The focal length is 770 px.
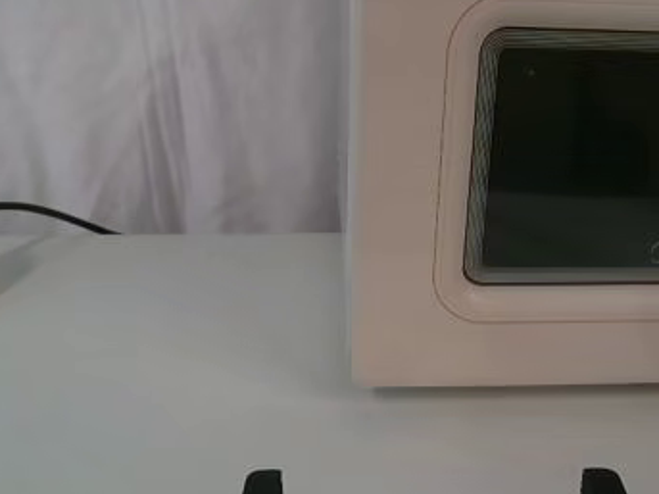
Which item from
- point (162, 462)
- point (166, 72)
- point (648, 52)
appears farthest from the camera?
point (166, 72)

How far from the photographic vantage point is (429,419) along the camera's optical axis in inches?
15.30

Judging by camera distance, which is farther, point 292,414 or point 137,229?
point 137,229

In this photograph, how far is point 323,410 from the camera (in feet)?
1.31

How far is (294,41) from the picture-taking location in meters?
0.63

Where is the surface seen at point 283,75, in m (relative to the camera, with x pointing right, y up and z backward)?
(-0.038, 0.144, -0.641)

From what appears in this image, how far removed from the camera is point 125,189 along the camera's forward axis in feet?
2.21

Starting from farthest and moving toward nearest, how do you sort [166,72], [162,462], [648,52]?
[166,72] → [162,462] → [648,52]

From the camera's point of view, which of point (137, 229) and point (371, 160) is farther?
point (137, 229)

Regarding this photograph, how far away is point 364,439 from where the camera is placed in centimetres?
37.6

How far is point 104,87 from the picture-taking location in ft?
2.11

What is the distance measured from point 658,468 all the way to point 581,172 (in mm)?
144

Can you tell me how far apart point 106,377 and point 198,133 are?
0.926 ft

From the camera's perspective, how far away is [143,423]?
0.39 metres

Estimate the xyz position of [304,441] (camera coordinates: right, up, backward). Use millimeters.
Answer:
(-12, -95, -376)

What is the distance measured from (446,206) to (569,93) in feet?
0.25

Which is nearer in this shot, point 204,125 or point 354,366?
point 354,366

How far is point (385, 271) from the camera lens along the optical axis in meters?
0.36

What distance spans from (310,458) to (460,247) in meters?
0.12

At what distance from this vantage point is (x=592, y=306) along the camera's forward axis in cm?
37.5

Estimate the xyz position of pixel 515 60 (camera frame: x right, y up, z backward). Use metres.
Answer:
(0.081, 0.081, -0.325)

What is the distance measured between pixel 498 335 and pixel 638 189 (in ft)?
0.33

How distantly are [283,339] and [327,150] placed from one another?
243 millimetres
